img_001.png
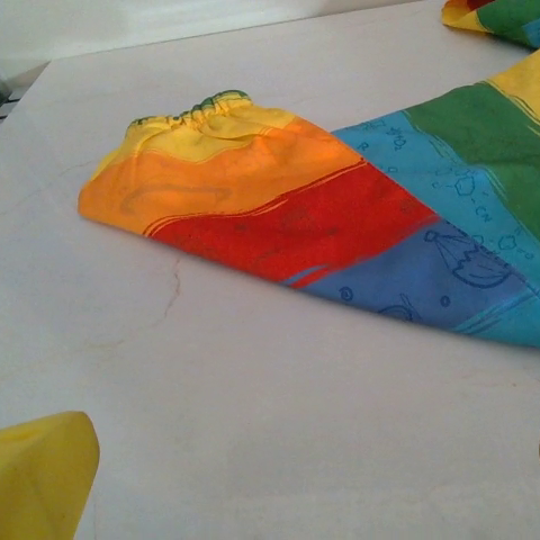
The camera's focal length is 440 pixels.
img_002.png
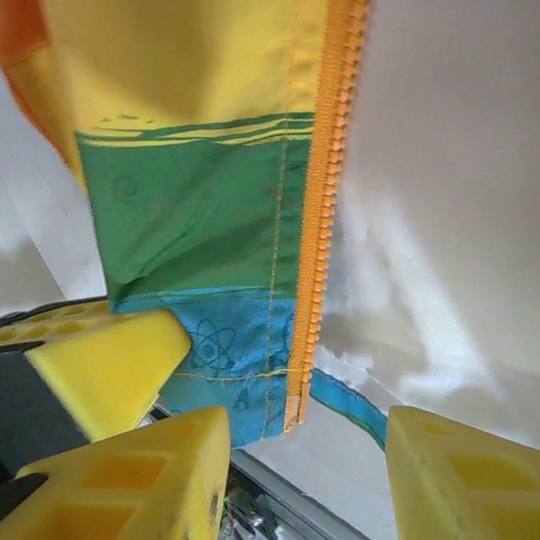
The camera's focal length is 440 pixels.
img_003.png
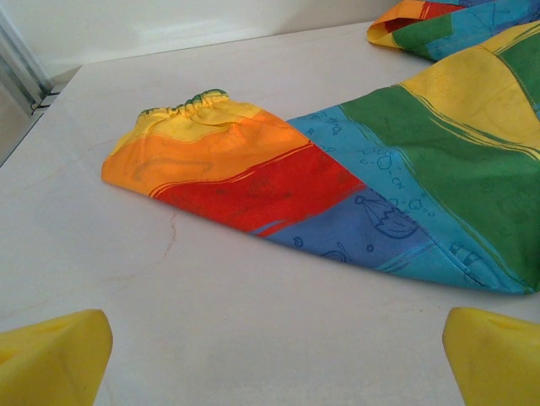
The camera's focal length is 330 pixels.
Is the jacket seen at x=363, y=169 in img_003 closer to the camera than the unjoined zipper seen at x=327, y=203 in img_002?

No.

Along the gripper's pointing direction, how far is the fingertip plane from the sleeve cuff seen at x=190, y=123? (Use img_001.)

210 mm.

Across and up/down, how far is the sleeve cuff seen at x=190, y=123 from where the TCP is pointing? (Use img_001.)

Left: 76 mm, then up: 36 mm.

